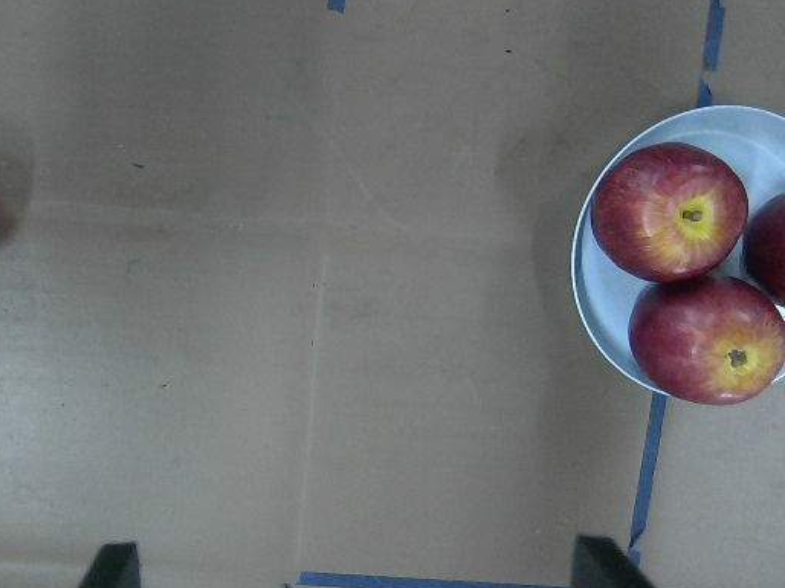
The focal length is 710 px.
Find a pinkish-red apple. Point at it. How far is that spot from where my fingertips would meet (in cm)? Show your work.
Where the fingertips would meet: at (351, 556), depth: about 16.0 cm
Pinkish-red apple: at (704, 335), depth: about 40.3 cm
Ahead = object depth - fingertip depth = 40.3 - 16.0 = 24.3 cm
Right of the fingertips: about 21.8 cm
Down from the fingertips: about -3.8 cm
Distance = sqrt(ahead^2 + right^2 + down^2) = sqrt(24.3^2 + 21.8^2 + (-3.8)^2) = 32.9 cm
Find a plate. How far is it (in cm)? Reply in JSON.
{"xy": [746, 136], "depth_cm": 44.4}
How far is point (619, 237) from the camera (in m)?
0.404
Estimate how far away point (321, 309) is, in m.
0.460
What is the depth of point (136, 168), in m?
0.444
